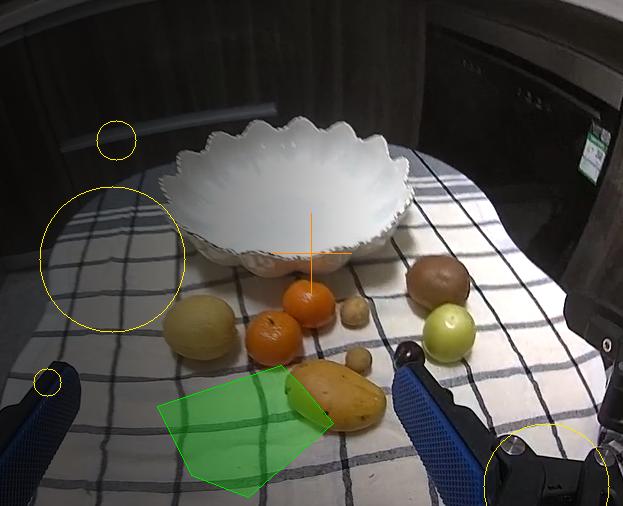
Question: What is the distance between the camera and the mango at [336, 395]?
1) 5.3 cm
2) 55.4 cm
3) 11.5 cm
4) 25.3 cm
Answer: 4) 25.3 cm

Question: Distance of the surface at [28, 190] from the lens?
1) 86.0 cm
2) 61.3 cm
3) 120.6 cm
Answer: 1) 86.0 cm

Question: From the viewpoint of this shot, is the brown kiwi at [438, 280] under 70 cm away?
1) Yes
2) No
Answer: 1) Yes

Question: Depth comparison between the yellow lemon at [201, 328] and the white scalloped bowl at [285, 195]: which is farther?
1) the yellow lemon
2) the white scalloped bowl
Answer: 2) the white scalloped bowl

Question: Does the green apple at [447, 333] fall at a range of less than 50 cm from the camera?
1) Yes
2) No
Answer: 1) Yes

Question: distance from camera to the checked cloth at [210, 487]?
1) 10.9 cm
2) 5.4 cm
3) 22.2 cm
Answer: 3) 22.2 cm

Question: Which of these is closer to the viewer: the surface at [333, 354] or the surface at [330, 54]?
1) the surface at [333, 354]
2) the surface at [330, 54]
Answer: 1) the surface at [333, 354]

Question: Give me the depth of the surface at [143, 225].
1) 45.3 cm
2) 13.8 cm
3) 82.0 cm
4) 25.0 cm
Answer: 1) 45.3 cm

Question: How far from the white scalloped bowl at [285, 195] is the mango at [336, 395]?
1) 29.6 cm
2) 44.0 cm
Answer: 1) 29.6 cm

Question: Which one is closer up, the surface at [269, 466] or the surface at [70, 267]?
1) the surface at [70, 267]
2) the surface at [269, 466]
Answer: 2) the surface at [269, 466]

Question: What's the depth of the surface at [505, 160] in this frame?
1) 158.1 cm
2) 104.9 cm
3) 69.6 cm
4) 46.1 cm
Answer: 3) 69.6 cm

